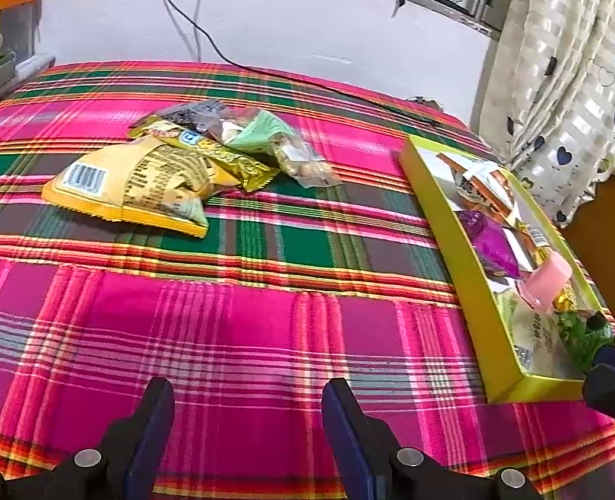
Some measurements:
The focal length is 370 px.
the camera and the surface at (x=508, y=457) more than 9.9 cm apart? Yes
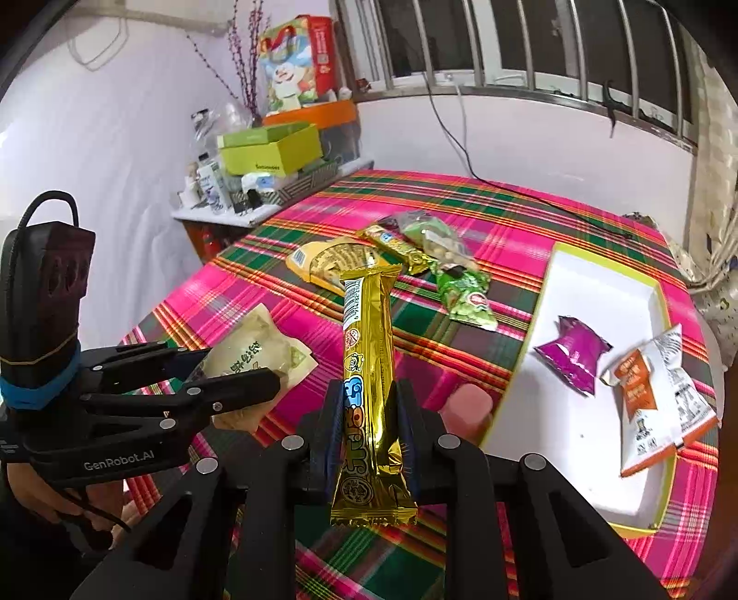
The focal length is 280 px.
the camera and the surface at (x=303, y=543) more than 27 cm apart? No
